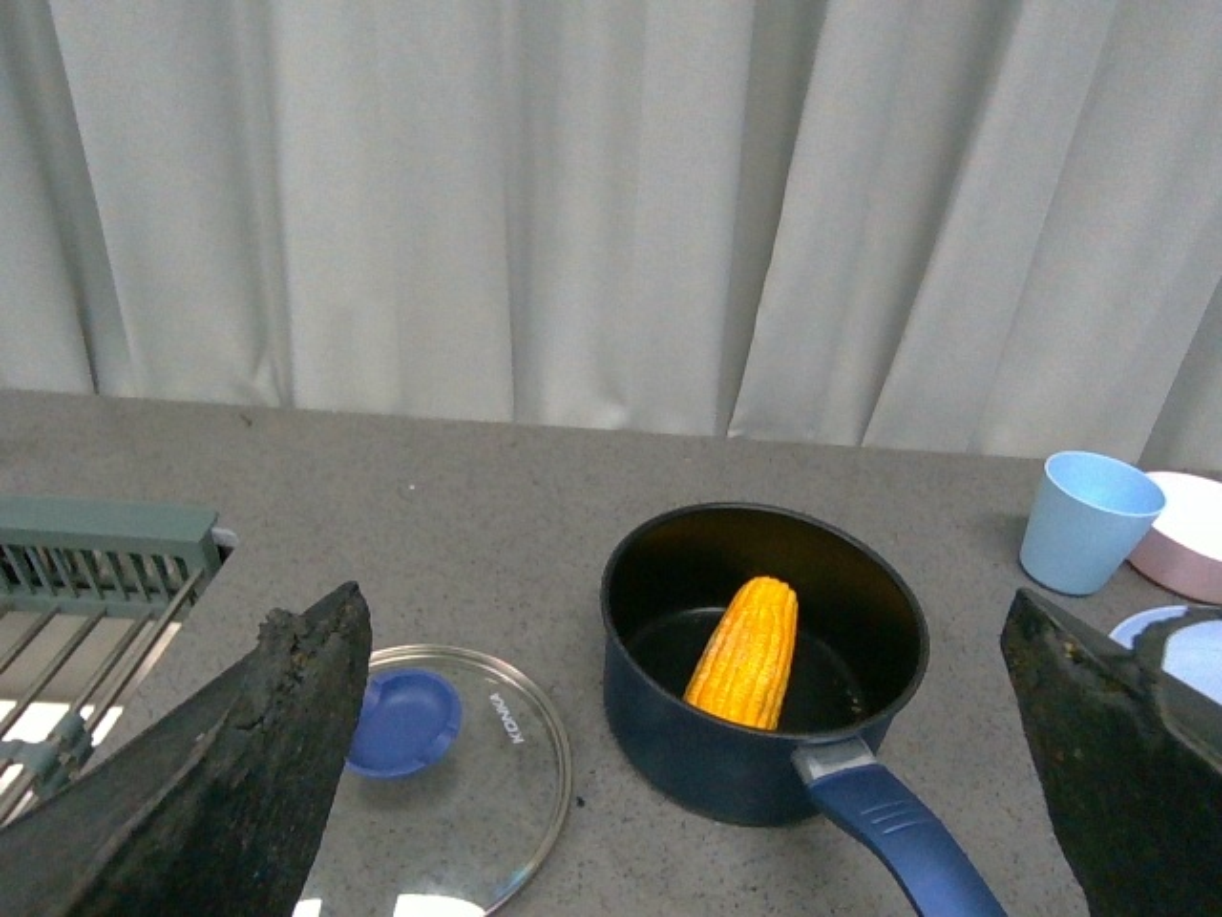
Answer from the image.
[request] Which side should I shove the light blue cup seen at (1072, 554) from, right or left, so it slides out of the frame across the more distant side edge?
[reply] right
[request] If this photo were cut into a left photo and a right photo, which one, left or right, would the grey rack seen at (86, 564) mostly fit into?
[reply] left
